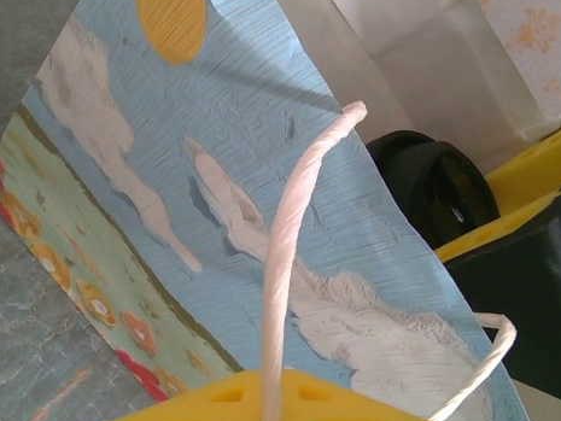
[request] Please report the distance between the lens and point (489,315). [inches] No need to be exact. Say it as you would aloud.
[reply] five inches
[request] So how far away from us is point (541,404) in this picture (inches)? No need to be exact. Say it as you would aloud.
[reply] seven inches
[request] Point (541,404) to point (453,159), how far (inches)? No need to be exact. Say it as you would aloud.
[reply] four inches
